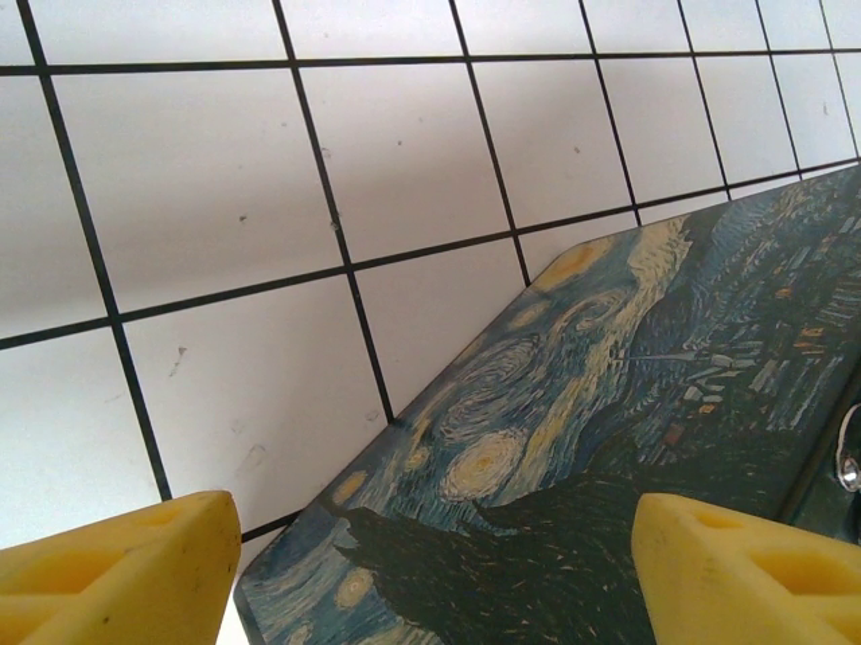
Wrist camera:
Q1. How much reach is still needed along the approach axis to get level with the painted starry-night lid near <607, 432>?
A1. 0.046 m from the fingertips.

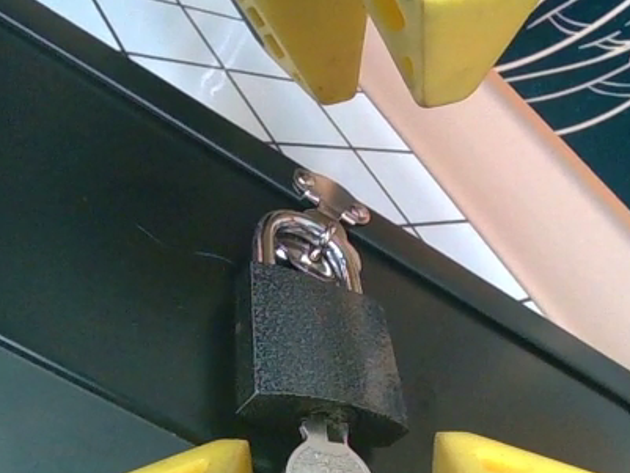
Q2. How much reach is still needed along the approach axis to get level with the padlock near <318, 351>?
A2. 0.022 m from the fingertips.

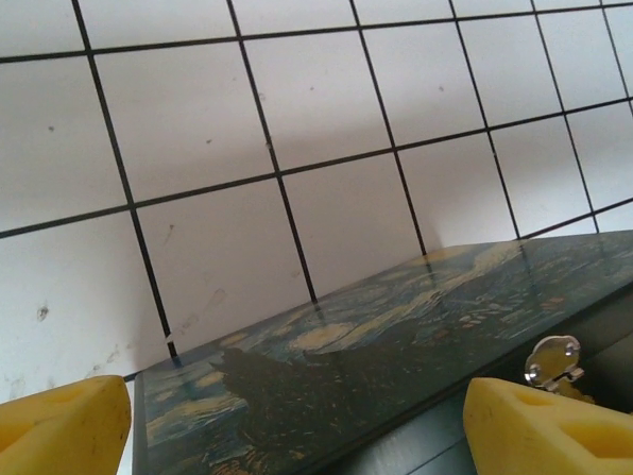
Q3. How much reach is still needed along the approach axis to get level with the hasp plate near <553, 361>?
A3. 0.028 m from the fingertips.

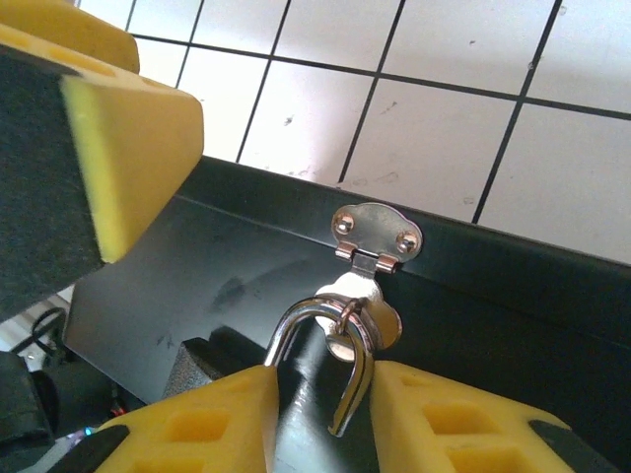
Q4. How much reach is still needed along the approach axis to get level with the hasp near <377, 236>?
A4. 0.018 m from the fingertips.

